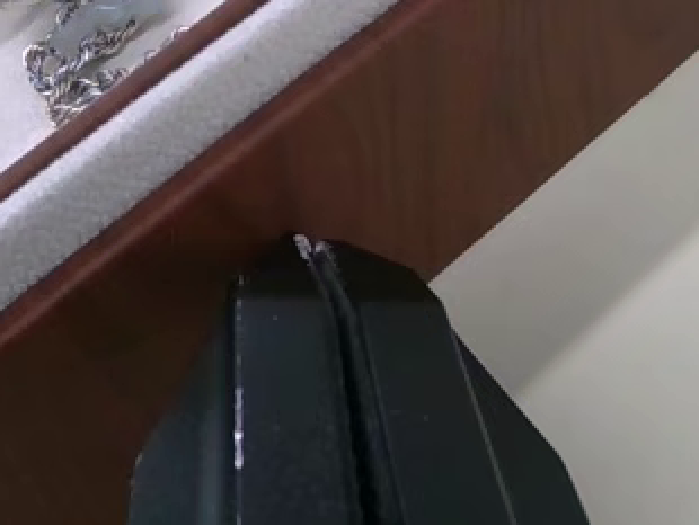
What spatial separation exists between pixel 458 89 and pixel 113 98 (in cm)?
4.3

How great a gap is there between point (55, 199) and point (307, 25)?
30 millimetres

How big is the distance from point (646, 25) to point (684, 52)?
0.055 ft

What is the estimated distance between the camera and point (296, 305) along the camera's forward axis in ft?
0.26

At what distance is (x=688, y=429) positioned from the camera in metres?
0.11

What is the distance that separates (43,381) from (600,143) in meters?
0.09

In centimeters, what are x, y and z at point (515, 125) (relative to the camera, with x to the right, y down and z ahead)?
(2.1, -1.8, 11.8)

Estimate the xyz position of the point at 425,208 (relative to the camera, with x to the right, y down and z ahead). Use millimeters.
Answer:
(9, -7, 116)

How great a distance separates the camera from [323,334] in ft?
0.25

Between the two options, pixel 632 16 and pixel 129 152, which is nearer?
pixel 129 152

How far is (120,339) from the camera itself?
0.09 metres

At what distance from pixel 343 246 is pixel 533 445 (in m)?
0.03

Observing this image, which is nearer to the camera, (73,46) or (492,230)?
(492,230)

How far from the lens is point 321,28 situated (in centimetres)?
8.8

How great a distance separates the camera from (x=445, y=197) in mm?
118

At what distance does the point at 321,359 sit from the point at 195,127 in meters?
0.03

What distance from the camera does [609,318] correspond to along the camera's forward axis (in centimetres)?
12.2

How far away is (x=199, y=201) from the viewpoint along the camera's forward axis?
0.09 meters

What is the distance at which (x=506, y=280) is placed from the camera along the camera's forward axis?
0.413 feet

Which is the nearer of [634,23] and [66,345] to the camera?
[66,345]

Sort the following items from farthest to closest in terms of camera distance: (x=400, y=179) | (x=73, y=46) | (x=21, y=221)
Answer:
(x=73, y=46)
(x=400, y=179)
(x=21, y=221)

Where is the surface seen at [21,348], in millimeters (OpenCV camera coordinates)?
(-31, 8, 81)

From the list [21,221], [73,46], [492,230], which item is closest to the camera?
[21,221]
